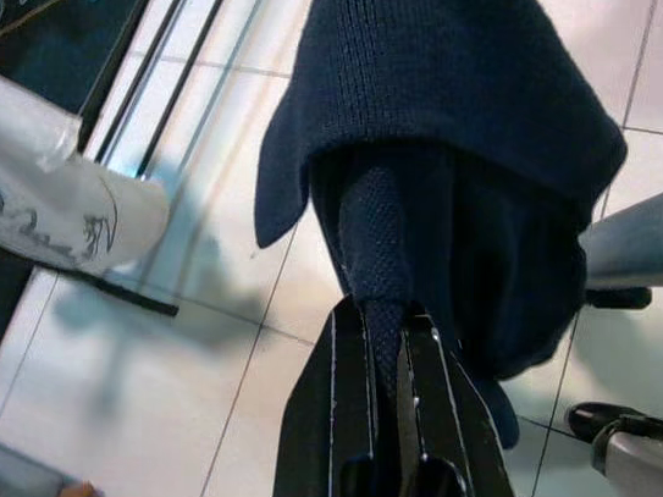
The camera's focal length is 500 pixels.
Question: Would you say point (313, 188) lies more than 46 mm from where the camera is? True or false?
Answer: true

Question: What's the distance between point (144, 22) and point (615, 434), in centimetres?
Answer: I get 139.0 cm.

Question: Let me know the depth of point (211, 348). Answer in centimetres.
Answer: Looks like 103.8 cm.

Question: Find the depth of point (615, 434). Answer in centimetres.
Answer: Depth: 57.1 cm.

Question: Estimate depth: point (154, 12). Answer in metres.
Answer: 1.310 m or so.

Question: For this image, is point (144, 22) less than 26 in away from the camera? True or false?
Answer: false

